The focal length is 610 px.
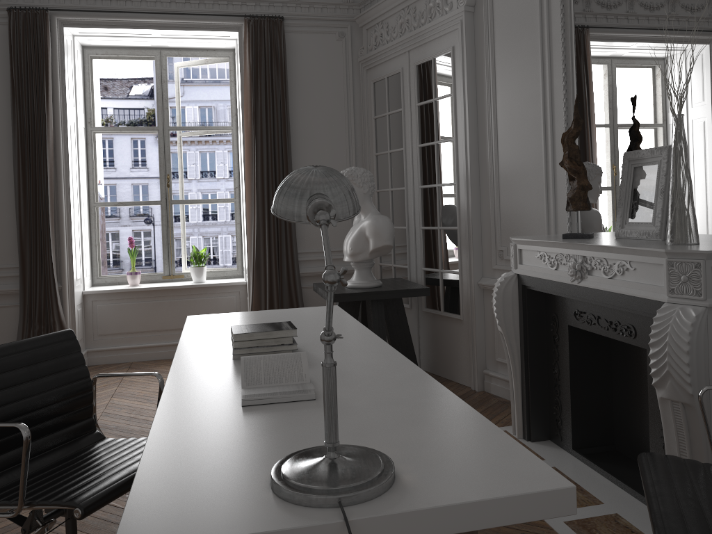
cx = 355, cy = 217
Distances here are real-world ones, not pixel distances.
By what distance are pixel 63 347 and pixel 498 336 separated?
2.93 metres

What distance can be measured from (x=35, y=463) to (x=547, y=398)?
2563 mm

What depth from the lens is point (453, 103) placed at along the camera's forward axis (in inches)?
179

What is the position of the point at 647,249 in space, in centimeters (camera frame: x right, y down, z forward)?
(113, 13, 238)

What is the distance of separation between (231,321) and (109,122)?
6.25m

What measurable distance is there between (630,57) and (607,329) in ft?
4.40

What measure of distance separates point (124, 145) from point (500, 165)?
623 centimetres

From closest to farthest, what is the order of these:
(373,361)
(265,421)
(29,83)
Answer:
1. (265,421)
2. (373,361)
3. (29,83)

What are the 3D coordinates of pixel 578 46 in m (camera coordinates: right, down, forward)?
(1.26, -0.96, 3.48)

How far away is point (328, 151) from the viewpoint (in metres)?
5.79

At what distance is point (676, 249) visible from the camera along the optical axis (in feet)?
7.39

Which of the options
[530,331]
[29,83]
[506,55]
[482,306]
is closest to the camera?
[530,331]

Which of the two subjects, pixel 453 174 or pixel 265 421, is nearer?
pixel 265 421

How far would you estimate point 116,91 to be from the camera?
8667 mm

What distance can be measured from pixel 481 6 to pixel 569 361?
252 centimetres

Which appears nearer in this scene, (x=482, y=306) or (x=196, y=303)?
(x=482, y=306)

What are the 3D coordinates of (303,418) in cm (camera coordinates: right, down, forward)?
(-15, 57, 173)

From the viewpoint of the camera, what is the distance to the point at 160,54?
6094 millimetres

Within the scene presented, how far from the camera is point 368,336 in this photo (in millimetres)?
2817

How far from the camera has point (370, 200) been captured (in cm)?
469

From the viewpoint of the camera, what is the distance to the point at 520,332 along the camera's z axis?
3.47 meters

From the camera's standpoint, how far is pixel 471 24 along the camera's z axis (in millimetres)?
4410
